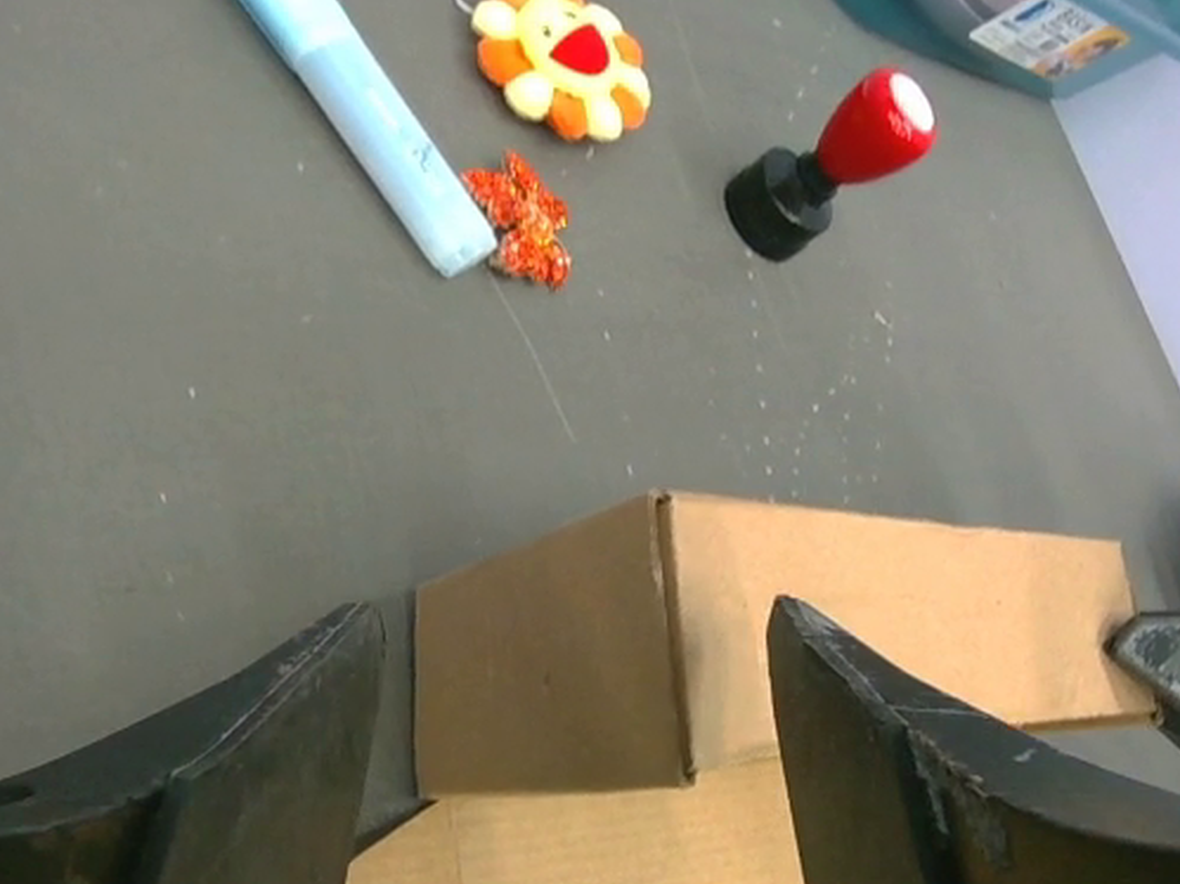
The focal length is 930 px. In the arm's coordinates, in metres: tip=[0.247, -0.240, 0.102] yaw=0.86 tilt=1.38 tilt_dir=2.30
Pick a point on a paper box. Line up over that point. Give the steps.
Paper box: at (592, 658)
Where the gripper would land: (355, 727)
Offset right in the picture ≈ 0.016 m
Offset up in the picture ≈ 0.002 m
Picture right, in the arm's axes = (cos(yaw), sin(yaw)) = (cos(0.86), sin(0.86)) = (0.652, 0.758)
Picture up, in the arm's axes = (-sin(yaw), cos(yaw)) = (-0.758, 0.652)
Move = offset right * picture right + offset up * picture up = 0.016 * (0.652, 0.758) + 0.002 * (-0.758, 0.652) = (0.009, 0.013) m
Goal = tip + move = (0.247, -0.240) + (0.009, 0.013) = (0.256, -0.227) m
Length of the move = sqrt(0.009^2 + 0.013^2) = 0.016 m
Lined up to begin with (within 0.02 m)? 0.016 < 0.02, so yes
